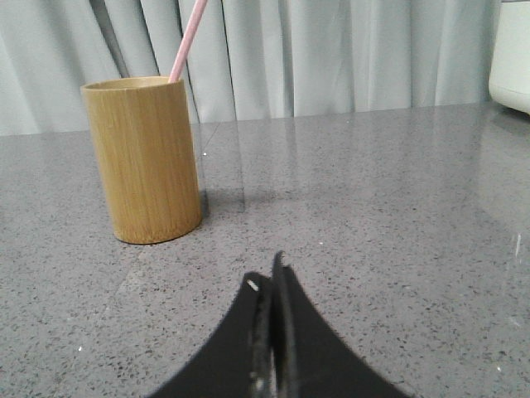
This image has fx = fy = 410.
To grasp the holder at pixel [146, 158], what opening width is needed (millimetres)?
77 millimetres

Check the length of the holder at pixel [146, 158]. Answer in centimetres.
15.0 centimetres

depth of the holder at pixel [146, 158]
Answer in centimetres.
32.2 centimetres

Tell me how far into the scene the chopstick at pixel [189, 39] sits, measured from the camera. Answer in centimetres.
32.2 centimetres

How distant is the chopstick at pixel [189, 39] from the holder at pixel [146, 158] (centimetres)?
9.9 centimetres

